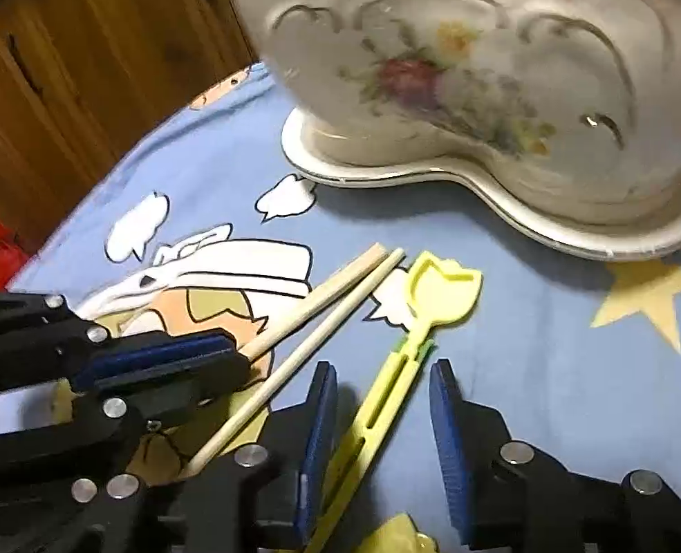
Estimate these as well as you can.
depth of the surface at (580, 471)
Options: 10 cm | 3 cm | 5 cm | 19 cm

10 cm

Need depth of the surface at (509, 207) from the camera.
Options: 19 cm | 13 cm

13 cm

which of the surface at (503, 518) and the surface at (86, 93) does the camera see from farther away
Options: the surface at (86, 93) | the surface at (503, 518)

the surface at (86, 93)

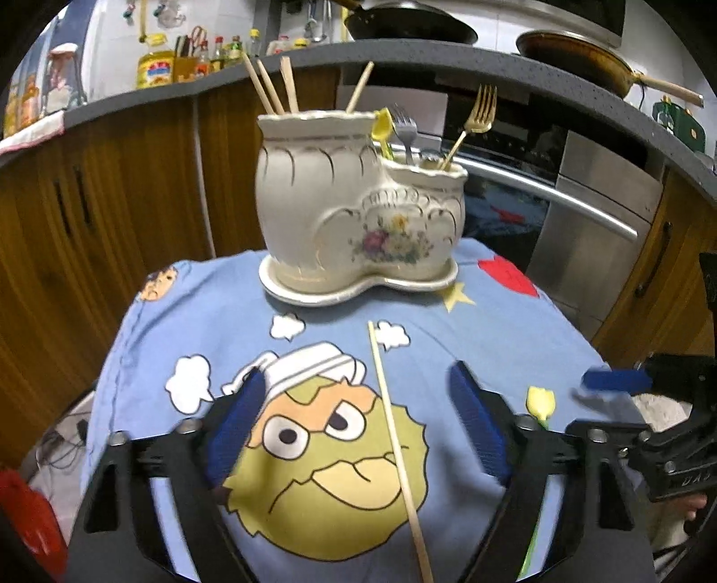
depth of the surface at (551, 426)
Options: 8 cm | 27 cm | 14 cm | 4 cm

14 cm

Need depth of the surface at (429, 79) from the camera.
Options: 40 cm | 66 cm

40 cm

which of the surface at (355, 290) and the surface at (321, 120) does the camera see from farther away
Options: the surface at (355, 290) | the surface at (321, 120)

the surface at (355, 290)

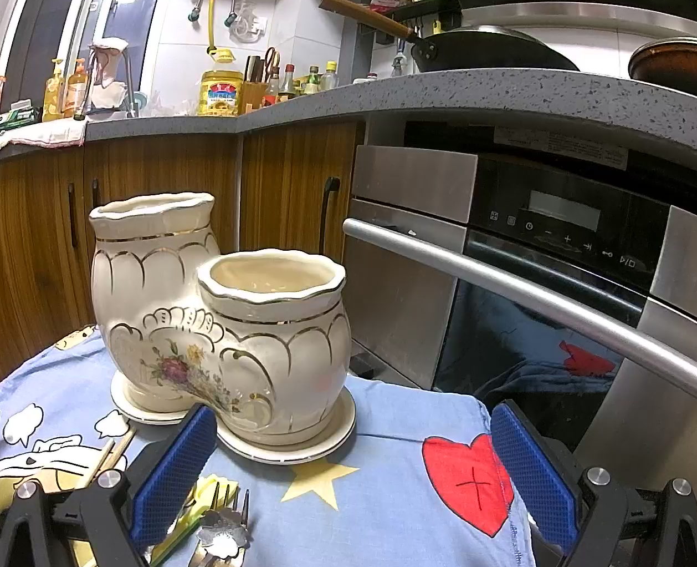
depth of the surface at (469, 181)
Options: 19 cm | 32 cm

32 cm

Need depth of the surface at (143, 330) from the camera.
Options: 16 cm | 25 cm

16 cm

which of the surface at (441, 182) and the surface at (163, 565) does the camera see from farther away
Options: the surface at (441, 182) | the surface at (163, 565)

the surface at (441, 182)

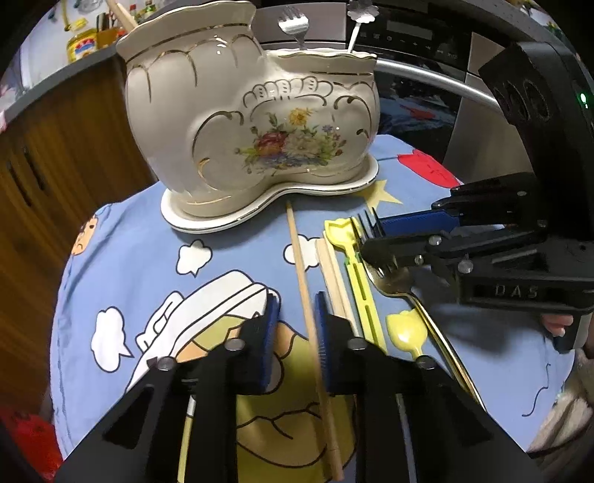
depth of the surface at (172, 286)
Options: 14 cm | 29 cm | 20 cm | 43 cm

14 cm

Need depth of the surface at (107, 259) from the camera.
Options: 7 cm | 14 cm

14 cm

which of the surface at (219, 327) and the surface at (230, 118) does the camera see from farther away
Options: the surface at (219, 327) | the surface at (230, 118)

the surface at (219, 327)

